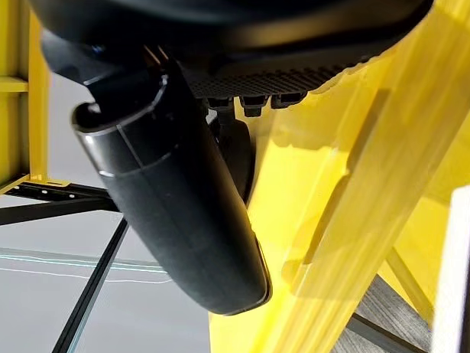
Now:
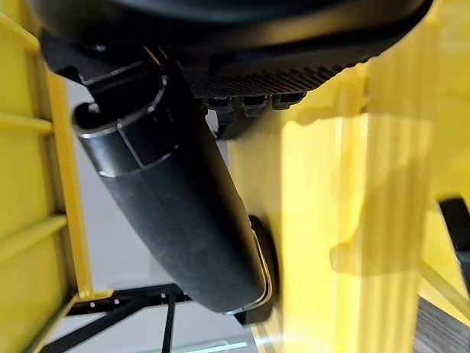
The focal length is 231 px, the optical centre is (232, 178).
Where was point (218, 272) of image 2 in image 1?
on the gripper
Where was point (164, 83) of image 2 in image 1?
on the gripper
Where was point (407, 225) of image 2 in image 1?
[455, 70]
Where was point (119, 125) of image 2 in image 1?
on the gripper
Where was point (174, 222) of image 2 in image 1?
on the gripper
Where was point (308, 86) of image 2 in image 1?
on the gripper
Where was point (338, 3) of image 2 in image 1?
on the gripper
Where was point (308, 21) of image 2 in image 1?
on the gripper
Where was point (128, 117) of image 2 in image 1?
on the gripper
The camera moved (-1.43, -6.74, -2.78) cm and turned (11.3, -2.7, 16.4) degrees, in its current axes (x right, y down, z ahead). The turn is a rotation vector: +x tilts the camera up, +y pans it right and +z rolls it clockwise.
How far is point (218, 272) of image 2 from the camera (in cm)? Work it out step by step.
In image 1: it moves with the camera, so can't triangulate
Depth ≈ 6.9 cm
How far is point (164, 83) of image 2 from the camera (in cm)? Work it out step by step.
In image 1: it moves with the camera, so can't triangulate
Depth ≈ 4.8 cm
